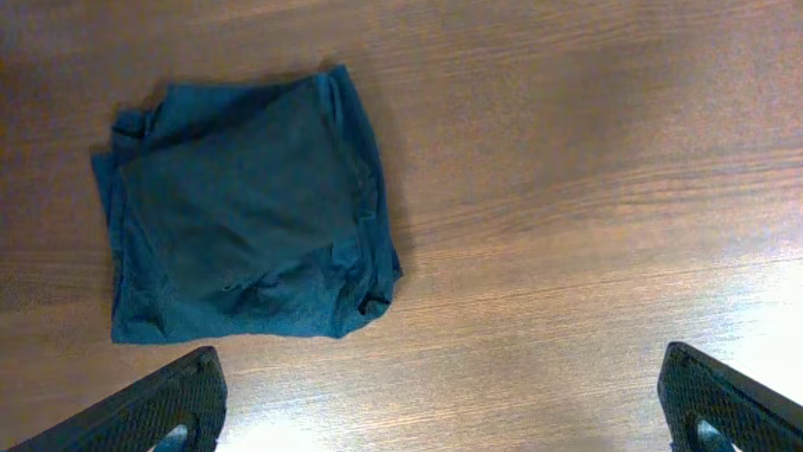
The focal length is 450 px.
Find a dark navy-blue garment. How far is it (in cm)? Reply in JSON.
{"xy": [239, 173], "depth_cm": 40.5}
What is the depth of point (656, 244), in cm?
43.7
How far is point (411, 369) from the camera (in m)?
0.452
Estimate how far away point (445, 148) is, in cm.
45.9
